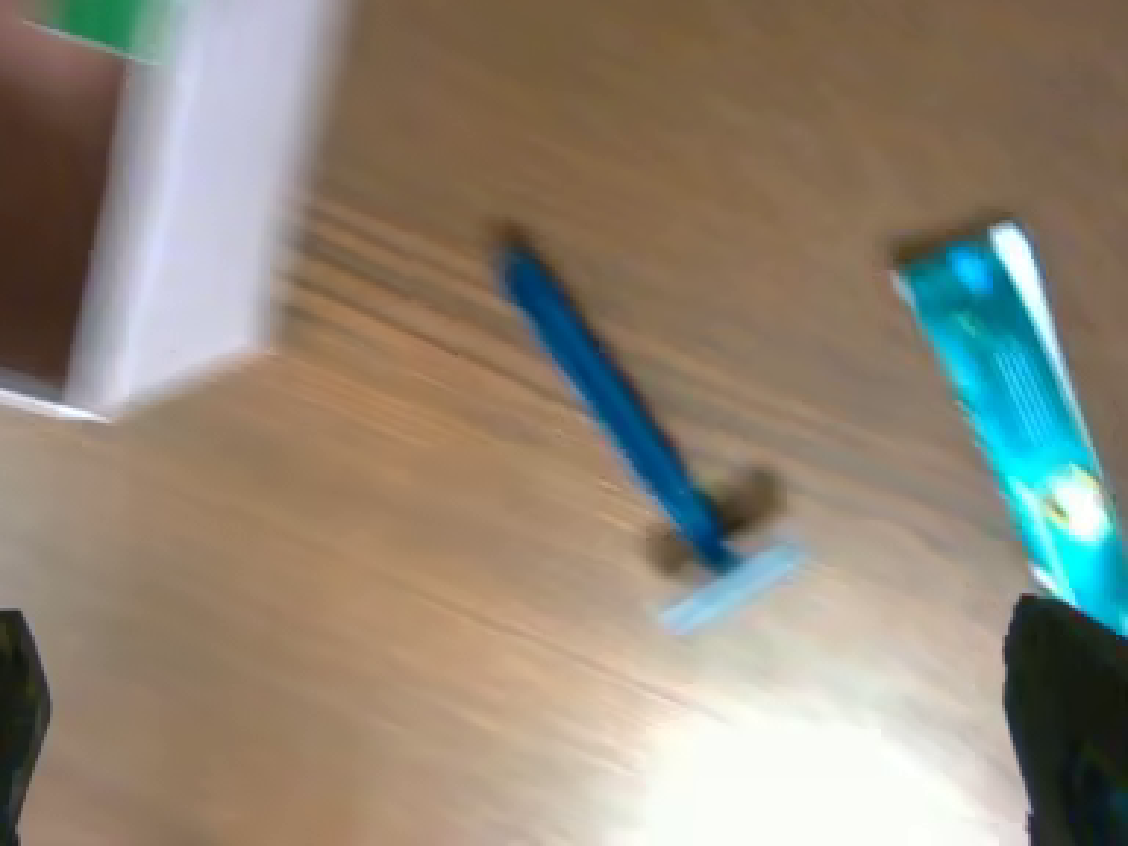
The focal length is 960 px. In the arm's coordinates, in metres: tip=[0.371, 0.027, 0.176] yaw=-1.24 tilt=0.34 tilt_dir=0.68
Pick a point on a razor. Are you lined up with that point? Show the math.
Razor: pixel (638, 450)
Spot straight below the gripper: (576, 370)
Gap right in the picture ≈ 0.018 m
Gap up in the picture ≈ -0.022 m
Picture right, in the arm's axes = (cos(yaw), sin(yaw)) = (cos(-1.24), sin(-1.24)) = (0.325, -0.946)
Picture up, in the arm's axes = (-sin(yaw), cos(yaw)) = (0.946, 0.325)
Move = gap right × picture right + gap up × picture up = 0.018 × (0.325, -0.946) + (-0.022) × (0.946, 0.325) = (-0.015, -0.024) m
Goal = tip + move = (0.371, 0.027) + (-0.015, -0.024) = (0.356, 0.003) m
Length of the move = √((-0.015)² + (-0.024)²) = 0.028 m
Lined up (within 0.02 m)? 0.028 ≥ 0.02, so no
